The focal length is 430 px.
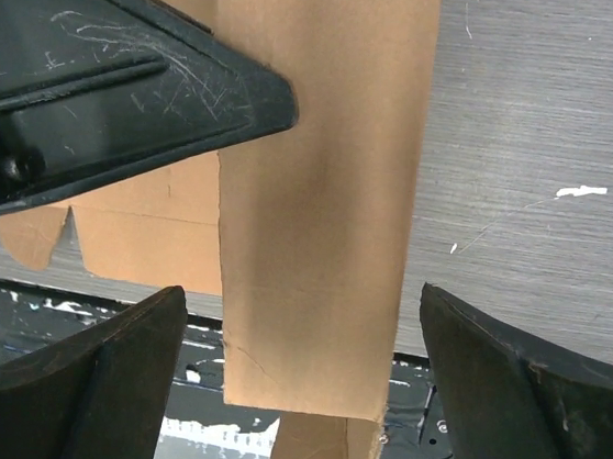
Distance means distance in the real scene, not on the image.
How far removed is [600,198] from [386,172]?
0.245 meters

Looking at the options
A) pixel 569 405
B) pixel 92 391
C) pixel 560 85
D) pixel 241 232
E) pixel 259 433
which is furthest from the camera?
pixel 259 433

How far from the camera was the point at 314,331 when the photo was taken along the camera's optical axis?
0.449ft

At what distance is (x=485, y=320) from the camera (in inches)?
4.21

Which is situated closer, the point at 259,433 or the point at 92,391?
the point at 92,391

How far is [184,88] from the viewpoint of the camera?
11.0 cm

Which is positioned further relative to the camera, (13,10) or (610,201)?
(610,201)

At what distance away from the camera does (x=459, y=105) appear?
286 millimetres

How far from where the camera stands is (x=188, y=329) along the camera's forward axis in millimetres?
369

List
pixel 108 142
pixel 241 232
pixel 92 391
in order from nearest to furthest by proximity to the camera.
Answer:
pixel 92 391, pixel 108 142, pixel 241 232

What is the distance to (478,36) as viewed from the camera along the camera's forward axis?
27.2 centimetres

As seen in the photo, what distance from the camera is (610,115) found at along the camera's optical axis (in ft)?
0.905

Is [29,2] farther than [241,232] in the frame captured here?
No

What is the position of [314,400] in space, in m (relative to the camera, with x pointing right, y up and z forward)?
(0.003, -0.058, 0.145)

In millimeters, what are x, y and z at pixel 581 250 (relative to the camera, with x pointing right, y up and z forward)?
(195, -15, 304)

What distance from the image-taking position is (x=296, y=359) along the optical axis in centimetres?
14.0

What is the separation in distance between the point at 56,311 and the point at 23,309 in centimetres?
3.3

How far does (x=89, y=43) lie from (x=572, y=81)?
28.3 centimetres

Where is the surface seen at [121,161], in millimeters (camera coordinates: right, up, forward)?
(-48, 17, 111)

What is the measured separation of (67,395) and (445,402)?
97 millimetres

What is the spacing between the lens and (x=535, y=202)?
29.8cm

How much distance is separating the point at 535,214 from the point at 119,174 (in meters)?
0.282

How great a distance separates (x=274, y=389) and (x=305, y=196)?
6.7 centimetres
